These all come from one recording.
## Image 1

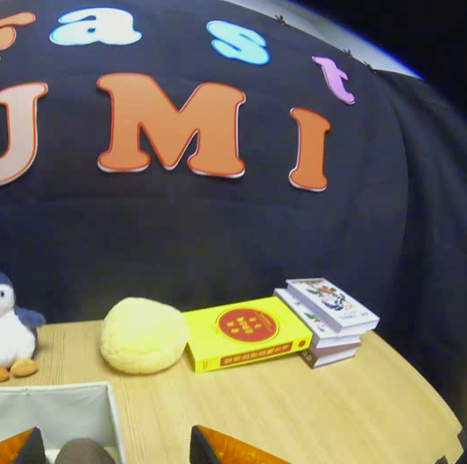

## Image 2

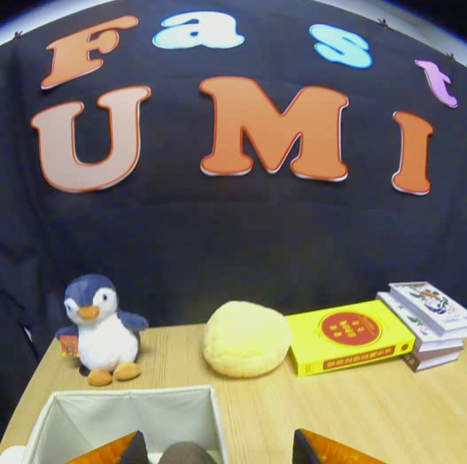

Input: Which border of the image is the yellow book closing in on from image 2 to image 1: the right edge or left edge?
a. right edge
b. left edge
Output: b
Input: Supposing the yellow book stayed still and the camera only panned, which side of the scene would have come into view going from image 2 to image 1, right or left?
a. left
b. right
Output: b
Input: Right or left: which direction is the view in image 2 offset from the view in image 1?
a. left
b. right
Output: a
